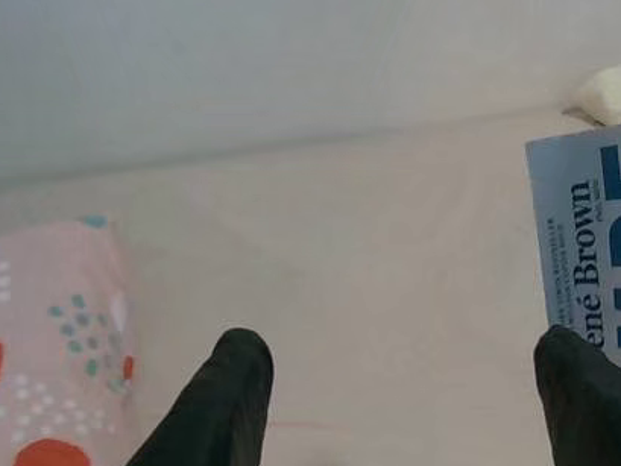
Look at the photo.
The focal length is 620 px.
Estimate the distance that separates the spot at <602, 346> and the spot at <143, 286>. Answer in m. 0.57 m
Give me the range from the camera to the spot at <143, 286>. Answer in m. 0.74 m
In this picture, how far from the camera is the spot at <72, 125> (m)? 0.91 m
